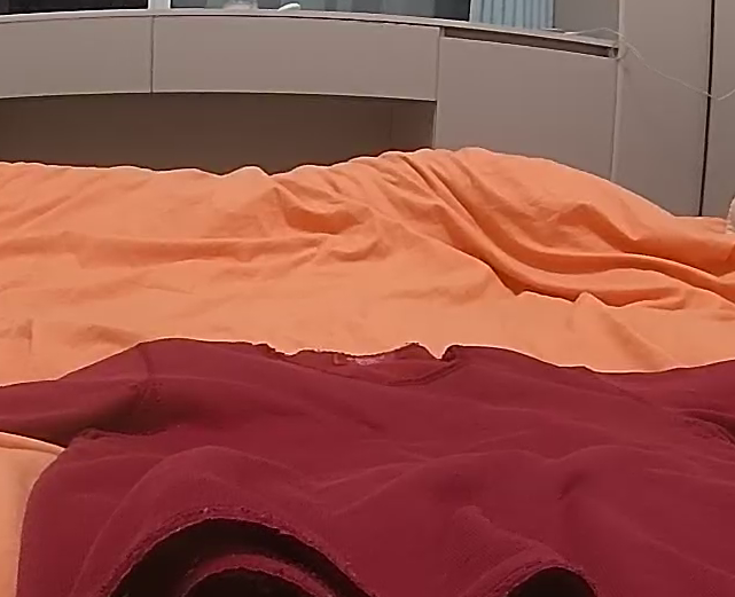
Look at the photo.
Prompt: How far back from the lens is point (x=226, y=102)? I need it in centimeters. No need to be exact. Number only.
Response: 209

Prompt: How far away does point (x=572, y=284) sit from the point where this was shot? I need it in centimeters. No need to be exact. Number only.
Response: 105

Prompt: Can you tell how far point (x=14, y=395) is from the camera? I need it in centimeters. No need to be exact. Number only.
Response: 52

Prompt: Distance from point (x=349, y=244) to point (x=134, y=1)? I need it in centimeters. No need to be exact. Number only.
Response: 187

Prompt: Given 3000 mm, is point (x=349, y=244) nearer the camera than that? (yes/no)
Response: Yes

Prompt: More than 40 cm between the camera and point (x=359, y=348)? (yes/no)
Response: Yes

